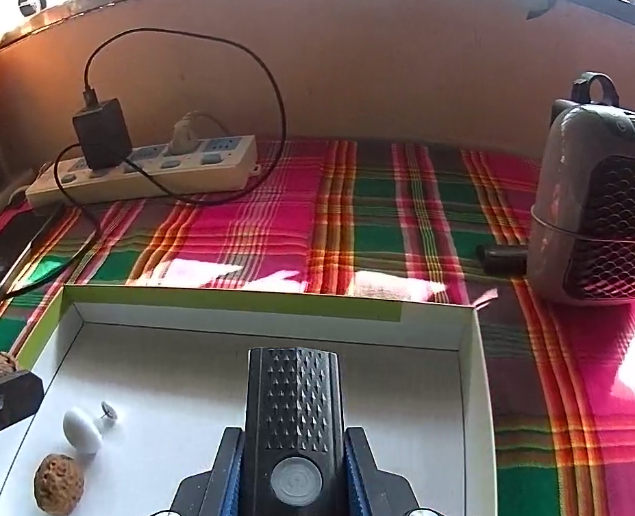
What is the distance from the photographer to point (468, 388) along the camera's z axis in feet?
0.622

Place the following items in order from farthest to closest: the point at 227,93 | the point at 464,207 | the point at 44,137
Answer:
the point at 44,137 → the point at 227,93 → the point at 464,207

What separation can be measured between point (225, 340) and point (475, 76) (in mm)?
365

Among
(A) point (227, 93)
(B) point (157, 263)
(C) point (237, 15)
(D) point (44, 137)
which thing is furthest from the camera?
(D) point (44, 137)

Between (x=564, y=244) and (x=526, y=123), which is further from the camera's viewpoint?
(x=526, y=123)

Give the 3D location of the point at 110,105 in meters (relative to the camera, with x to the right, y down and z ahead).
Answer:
(-0.201, -0.163, 0.370)

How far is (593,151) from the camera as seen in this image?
186 mm

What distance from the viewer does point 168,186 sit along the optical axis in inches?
14.77

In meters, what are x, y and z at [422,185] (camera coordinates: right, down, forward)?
(0.096, -0.068, 0.376)

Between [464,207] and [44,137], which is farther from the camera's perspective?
[44,137]

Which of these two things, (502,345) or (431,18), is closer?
(502,345)

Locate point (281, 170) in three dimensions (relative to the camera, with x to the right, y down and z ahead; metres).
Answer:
(-0.034, -0.086, 0.405)

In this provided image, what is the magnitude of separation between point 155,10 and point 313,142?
0.782ft

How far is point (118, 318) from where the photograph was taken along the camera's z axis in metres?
0.240

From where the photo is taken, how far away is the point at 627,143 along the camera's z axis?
0.179m

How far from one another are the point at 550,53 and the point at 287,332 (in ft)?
1.288

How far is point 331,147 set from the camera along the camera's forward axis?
17.44 inches

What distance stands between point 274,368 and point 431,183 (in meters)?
0.304

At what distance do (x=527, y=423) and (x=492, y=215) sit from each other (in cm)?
19.8

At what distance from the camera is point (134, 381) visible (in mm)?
211

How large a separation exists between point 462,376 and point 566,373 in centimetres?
7.1

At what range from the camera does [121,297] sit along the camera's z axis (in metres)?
0.228

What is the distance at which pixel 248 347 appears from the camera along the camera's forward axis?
227 millimetres
